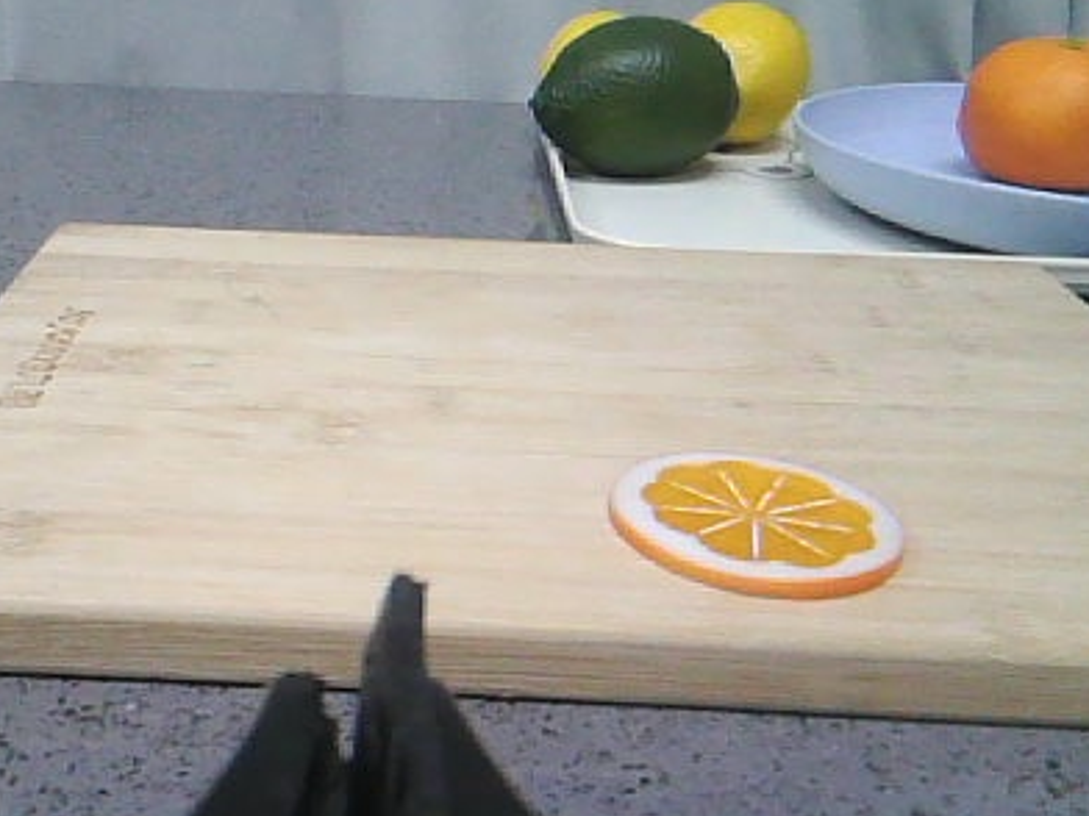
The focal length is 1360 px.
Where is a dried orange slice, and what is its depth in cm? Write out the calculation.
Pixel: (737, 520)
Opposite edges: (612, 501), (900, 549)
Size in pixels = sqrt((900 - 612)^2 + (549 - 501)^2) = 292 px
Physical size: about 5.7 cm
Depth = focal length * physical size / size in pixels = 1360 * 5.7 / 292 = 26.5 cm
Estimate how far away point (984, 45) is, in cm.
74.4
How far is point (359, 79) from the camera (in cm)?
76.6
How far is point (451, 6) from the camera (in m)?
0.748
